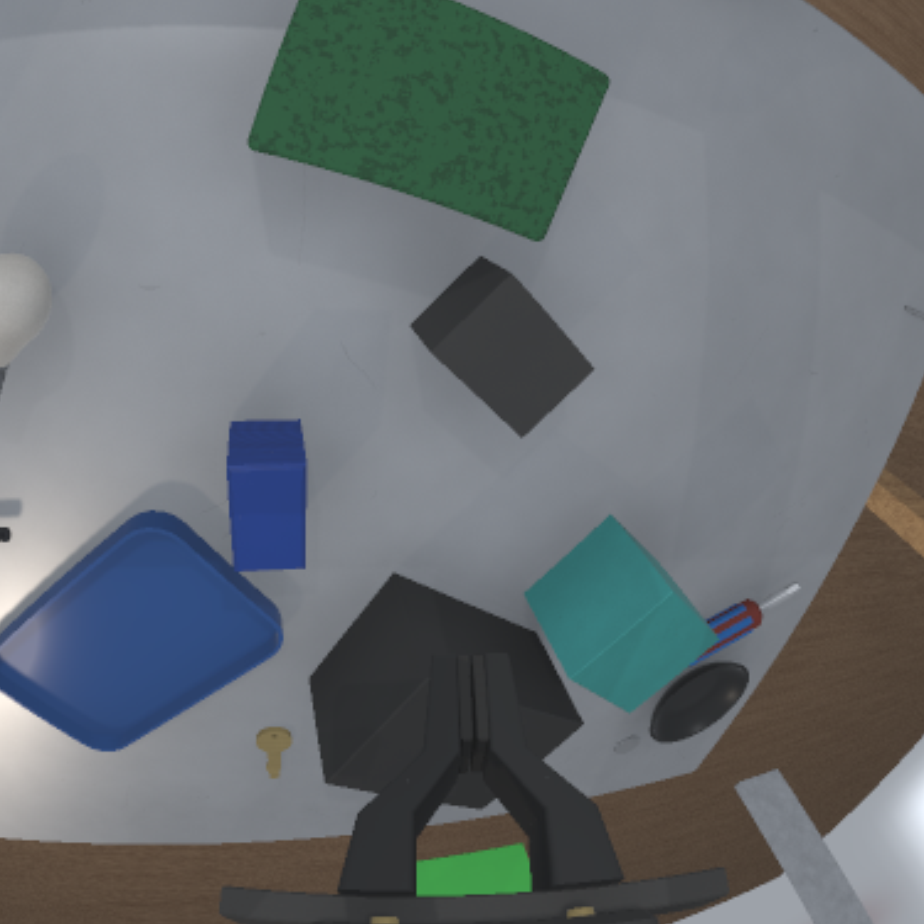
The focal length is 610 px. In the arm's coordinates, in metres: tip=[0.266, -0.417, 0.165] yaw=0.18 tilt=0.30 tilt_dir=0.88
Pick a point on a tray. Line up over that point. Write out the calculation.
Tray: at (134, 634)
Going straight down, the gripper lands at: (374, 431)
Offset right in the picture ≈ -0.118 m
Offset up in the picture ≈ -0.083 m
Picture right, in the arm's axes = (cos(yaw), sin(yaw)) = (cos(0.18), sin(0.18)) = (0.984, 0.179)
Picture up, in the arm's axes = (-sin(yaw), cos(yaw)) = (-0.179, 0.984)
Move = offset right × picture right + offset up × picture up = -0.118 × (0.984, 0.179) + (-0.083) × (-0.179, 0.984) = (-0.101, -0.103) m
Target = tip + move = (0.266, -0.417) + (-0.101, -0.103) = (0.165, -0.520) m
Distance to move = √((-0.101)² + (-0.103)²) = 0.144 m
Already lined up (within 0.02 m)? 0.144 ≥ 0.02, so no
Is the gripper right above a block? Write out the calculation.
Block: at (267, 494)
Going straight down, the gripper lands at: (374, 431)
Offset right in the picture ≈ -0.041 m
Offset up in the picture ≈ 0.001 m
Picture right, in the arm's axes = (cos(yaw), sin(yaw)) = (cos(0.18), sin(0.18)) = (0.984, 0.179)
Picture up, in the arm's axes = (-sin(yaw), cos(yaw)) = (-0.179, 0.984)
Move = offset right × picture right + offset up × picture up = -0.041 × (0.984, 0.179) + 0.001 × (-0.179, 0.984) = (-0.041, -0.006) m
Target = tip + move = (0.266, -0.417) + (-0.041, -0.006) = (0.225, -0.423) m
Distance to move = √((-0.041)² + (-0.006)²) = 0.041 m
Lined up (within 0.02 m)? 0.041 ≥ 0.02, so no
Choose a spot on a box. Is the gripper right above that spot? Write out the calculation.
Box: at (393, 686)
Going straight down, the gripper lands at: (374, 431)
Offset right in the picture ≈ -0.005 m (measured in the arm's xy plane; from this camera angle, the point appears right of the landing spot)
Offset up in the picture ≈ -0.085 m
Picture right, in the arm's axes = (cos(yaw), sin(yaw)) = (cos(0.18), sin(0.18)) = (0.984, 0.179)
Picture up, in the arm's axes = (-sin(yaw), cos(yaw)) = (-0.179, 0.984)
Move = offset right × picture right + offset up × picture up = -0.005 × (0.984, 0.179) + (-0.085) × (-0.179, 0.984) = (0.010, -0.085) m
Target = tip + move = (0.266, -0.417) + (0.010, -0.085) = (0.276, -0.502) m
Distance to move = √(0.010² + (-0.085)²) = 0.086 m
Lined up (within 0.02 m)? 0.086 ≥ 0.02, so no
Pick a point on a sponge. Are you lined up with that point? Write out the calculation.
Sponge: at (427, 99)
Going straight down, the gripper lands at: (374, 431)
Offset right in the picture ≈ 0.012 m
Offset up in the picture ≈ 0.120 m
Picture right, in the arm's axes = (cos(yaw), sin(yaw)) = (cos(0.18), sin(0.18)) = (0.984, 0.179)
Picture up, in the arm's axes = (-sin(yaw), cos(yaw)) = (-0.179, 0.984)
Move = offset right × picture right + offset up × picture up = 0.012 × (0.984, 0.179) + 0.120 × (-0.179, 0.984) = (-0.010, 0.120) m
Target = tip + move = (0.266, -0.417) + (-0.010, 0.120) = (0.256, -0.297) m
Distance to move = √((-0.010)² + 0.120²) = 0.120 m
Lined up (within 0.02 m)? 0.120 ≥ 0.02, so no
